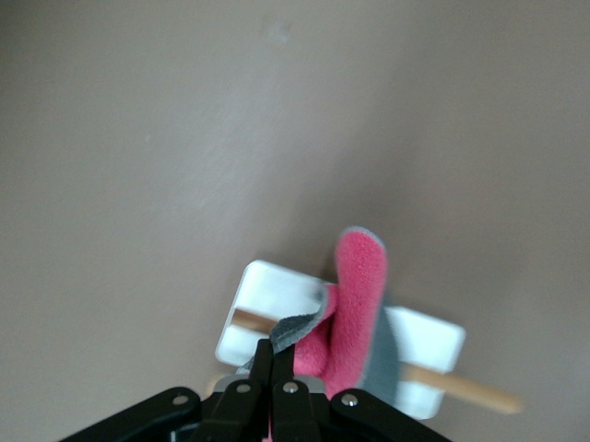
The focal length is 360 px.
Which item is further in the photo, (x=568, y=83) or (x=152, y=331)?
(x=568, y=83)

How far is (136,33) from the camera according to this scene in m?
0.328

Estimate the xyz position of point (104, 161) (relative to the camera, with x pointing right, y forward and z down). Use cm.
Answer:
(-18.0, 33.0, -5.9)

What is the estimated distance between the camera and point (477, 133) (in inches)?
14.30

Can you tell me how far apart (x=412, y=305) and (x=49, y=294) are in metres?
0.350

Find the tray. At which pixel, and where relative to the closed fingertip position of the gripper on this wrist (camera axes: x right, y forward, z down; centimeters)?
[277, 291], offset (-0.9, 17.9, 0.2)

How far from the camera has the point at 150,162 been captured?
33.4 centimetres

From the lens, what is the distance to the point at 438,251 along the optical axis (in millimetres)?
364

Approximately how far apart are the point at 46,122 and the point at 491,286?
463 millimetres

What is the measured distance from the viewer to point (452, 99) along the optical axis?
0.359 meters

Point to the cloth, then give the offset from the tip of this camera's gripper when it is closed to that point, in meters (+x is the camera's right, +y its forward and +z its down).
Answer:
(358,295), offset (0.046, 0.046, -0.021)

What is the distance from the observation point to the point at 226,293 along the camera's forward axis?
345mm

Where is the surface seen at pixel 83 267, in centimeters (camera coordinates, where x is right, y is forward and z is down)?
(-20.1, 33.2, 4.0)

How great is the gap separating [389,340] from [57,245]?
0.310 m

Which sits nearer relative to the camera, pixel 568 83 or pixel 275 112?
pixel 275 112

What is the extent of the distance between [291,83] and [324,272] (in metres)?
0.186

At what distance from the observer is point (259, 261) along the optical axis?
1.132 feet

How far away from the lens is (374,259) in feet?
0.728
